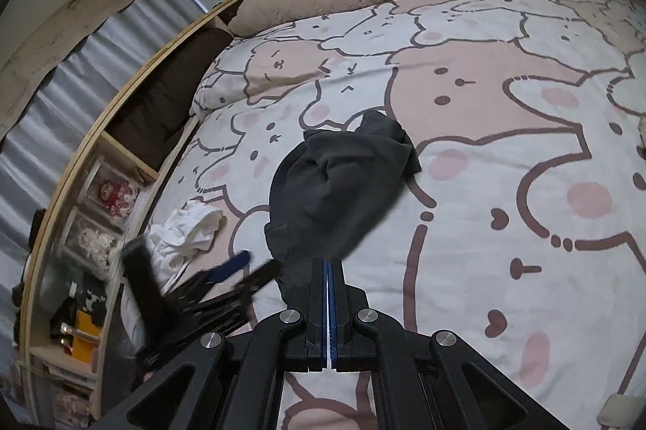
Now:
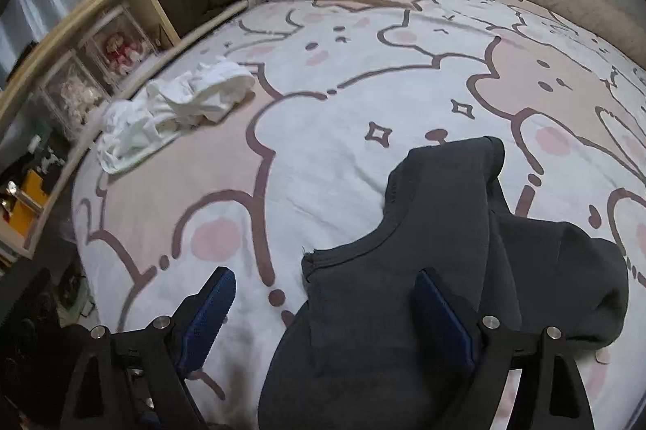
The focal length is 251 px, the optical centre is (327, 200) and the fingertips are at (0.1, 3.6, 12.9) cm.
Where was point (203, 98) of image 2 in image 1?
[192, 237]
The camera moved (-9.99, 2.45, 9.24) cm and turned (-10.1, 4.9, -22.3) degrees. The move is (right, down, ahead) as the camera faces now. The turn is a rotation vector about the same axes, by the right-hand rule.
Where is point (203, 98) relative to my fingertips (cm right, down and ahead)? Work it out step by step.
Match in image 1: (192, 237)
Lens distortion: too large to triangulate
Depth ≈ 25.4 cm
Right of the camera ≈ -14.7 cm
Down from the camera ≈ -12.2 cm
Offset = (right, down, depth) − fingertips = (-14.7, -12.2, 25.4) − (0.1, 3.6, 12.9) = (-14.8, -15.8, 12.5) cm
Would closing now pinch that exact spot? no
